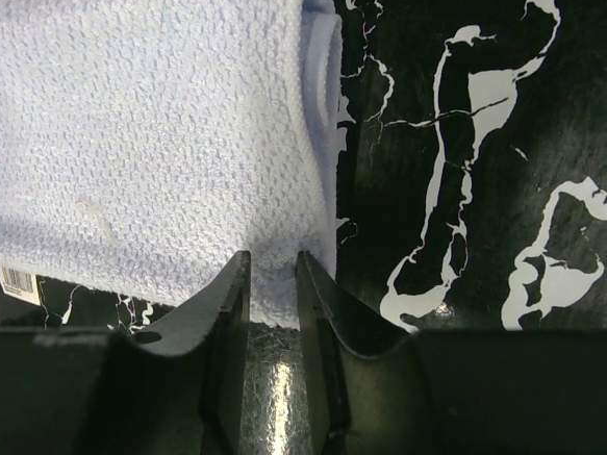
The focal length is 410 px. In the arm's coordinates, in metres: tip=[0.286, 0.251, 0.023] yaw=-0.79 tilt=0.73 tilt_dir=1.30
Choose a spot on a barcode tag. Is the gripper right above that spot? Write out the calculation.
Barcode tag: pixel (18, 283)
Where the gripper would land: (273, 262)
Offset right in the image ~ -0.170 m
Offset up in the image ~ -0.043 m
Image right, in the arm's axes = (cos(yaw), sin(yaw)) = (cos(-0.79), sin(-0.79)) = (0.704, -0.710)
Image up, in the arm's axes = (-sin(yaw), cos(yaw)) = (0.710, 0.704)
Move = offset right * image right + offset up * image up = -0.170 * (0.704, -0.710) + (-0.043) * (0.710, 0.704) = (-0.150, 0.090) m
New position = tip + move = (0.286, 0.251) + (-0.150, 0.090) = (0.136, 0.341) m
Distance to move = sqrt((-0.150)**2 + 0.090**2) = 0.175 m
Lined up (within 0.02 m)? 0.175 >= 0.02, so no
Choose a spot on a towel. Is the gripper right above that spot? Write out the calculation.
Towel: pixel (138, 119)
Where the gripper would land: (273, 262)
Offset right in the image ~ -0.053 m
Offset up in the image ~ 0.051 m
Image right, in the arm's axes = (cos(yaw), sin(yaw)) = (cos(-0.79), sin(-0.79)) = (0.704, -0.710)
Image up, in the arm's axes = (-sin(yaw), cos(yaw)) = (0.710, 0.704)
Move = offset right * image right + offset up * image up = -0.053 * (0.704, -0.710) + 0.051 * (0.710, 0.704) = (-0.001, 0.074) m
New position = tip + move = (0.286, 0.251) + (-0.001, 0.074) = (0.285, 0.325) m
Distance to move = sqrt((-0.001)**2 + 0.074**2) = 0.074 m
Lined up (within 0.02 m)? 0.074 >= 0.02, so no
